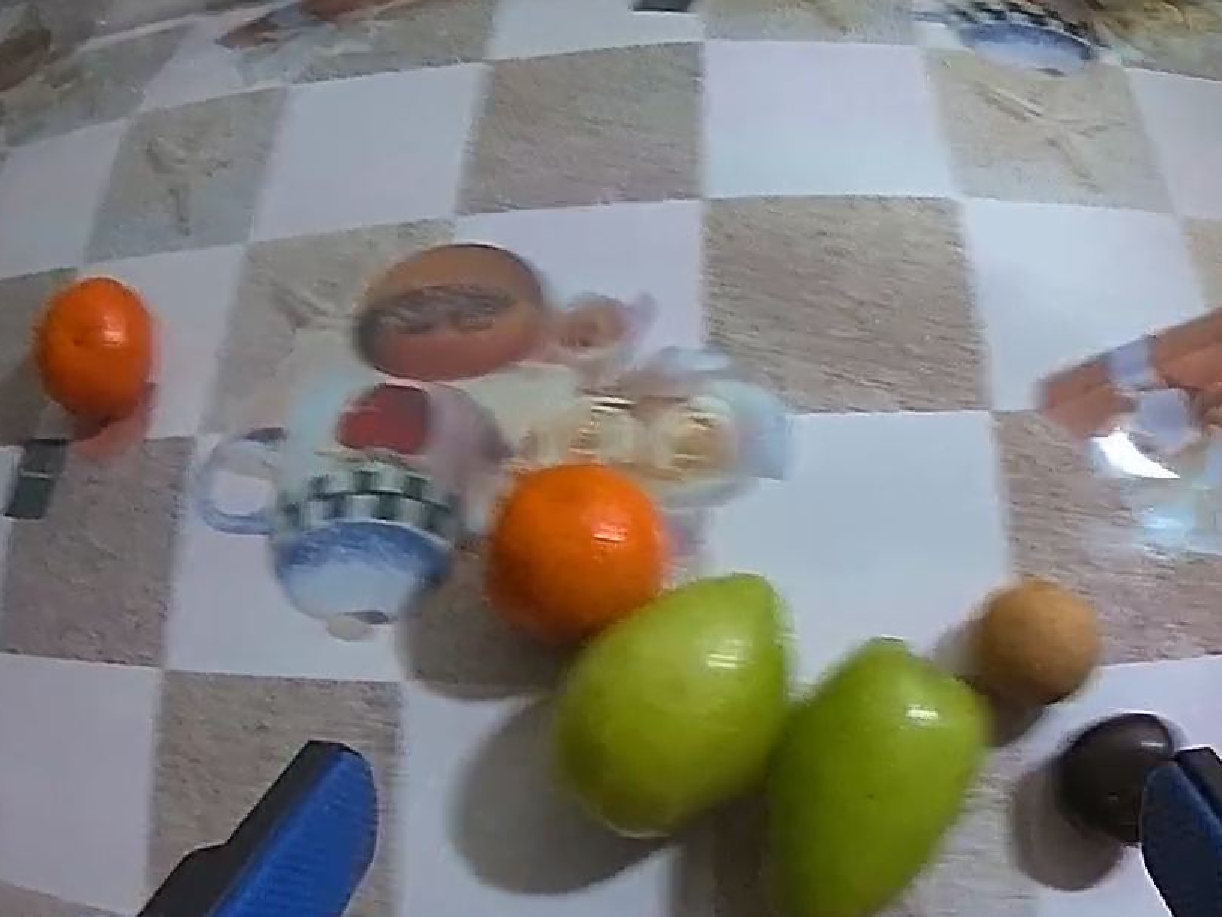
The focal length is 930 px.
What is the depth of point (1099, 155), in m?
0.241
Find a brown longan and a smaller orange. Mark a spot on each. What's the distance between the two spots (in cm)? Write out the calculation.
Brown longan: at (1036, 642), depth ~ 17.0 cm
Smaller orange: at (92, 346), depth ~ 19.2 cm
Gap in the image plane ~ 23.3 cm
Depth gap = 19.2 - 17.0 = 2.2 cm
Total distance = sqrt(gap in the image plane**2 + depth gap**2) = sqrt(23.3**2 + 2.2**2) = 23.4 cm
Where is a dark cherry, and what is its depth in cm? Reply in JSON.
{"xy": [1113, 768], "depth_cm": 16.3}
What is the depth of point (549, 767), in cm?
18.1
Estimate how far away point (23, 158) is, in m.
0.249
